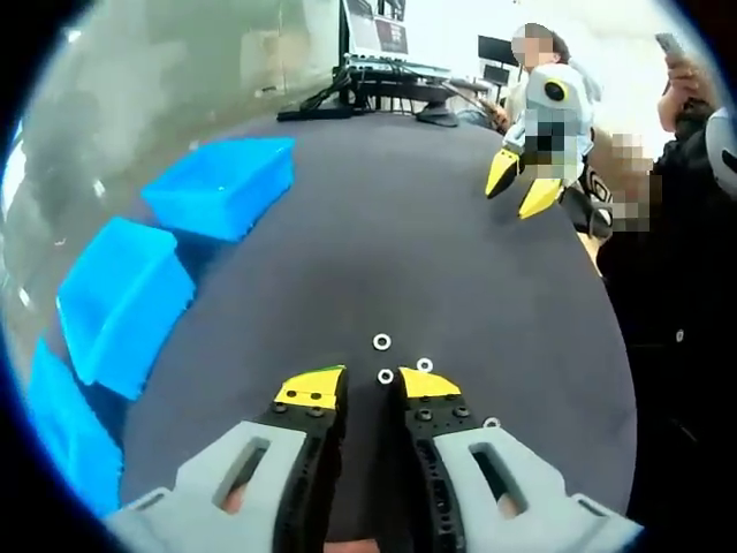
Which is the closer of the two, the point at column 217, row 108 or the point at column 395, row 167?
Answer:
the point at column 395, row 167
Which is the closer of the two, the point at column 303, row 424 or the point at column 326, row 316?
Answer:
the point at column 303, row 424
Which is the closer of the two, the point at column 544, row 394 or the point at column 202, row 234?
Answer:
the point at column 544, row 394
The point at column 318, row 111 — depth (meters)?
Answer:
0.452 m
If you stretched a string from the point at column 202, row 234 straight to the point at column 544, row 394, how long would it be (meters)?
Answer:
0.306 m
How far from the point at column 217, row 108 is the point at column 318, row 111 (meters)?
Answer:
0.260 m
